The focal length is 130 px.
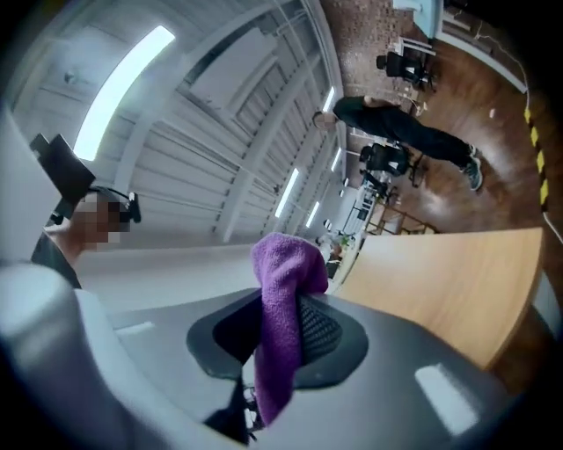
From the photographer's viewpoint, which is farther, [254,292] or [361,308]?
[254,292]

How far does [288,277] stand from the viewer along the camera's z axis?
0.307 feet

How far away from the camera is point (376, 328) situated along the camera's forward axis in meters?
0.047

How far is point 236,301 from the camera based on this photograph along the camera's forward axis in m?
0.078

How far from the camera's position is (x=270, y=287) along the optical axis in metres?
0.092

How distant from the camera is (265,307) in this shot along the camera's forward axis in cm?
8.9

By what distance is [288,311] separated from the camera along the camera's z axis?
8.6 centimetres

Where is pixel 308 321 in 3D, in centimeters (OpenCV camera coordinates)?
(1.8, 7.1, 8.2)

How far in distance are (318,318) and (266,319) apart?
3.8cm

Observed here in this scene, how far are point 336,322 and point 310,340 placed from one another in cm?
3.6

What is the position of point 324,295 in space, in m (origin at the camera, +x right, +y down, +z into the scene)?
(0.031, 0.055, 0.090)

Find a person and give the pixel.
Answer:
[400, 133]

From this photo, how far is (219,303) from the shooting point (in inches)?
2.79

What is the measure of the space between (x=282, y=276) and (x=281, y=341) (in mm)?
51

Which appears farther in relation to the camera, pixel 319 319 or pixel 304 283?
pixel 304 283

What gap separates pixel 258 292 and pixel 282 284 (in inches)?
0.82

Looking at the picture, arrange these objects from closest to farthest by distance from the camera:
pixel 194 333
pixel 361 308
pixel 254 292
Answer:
pixel 194 333 < pixel 361 308 < pixel 254 292

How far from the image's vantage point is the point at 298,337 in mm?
83
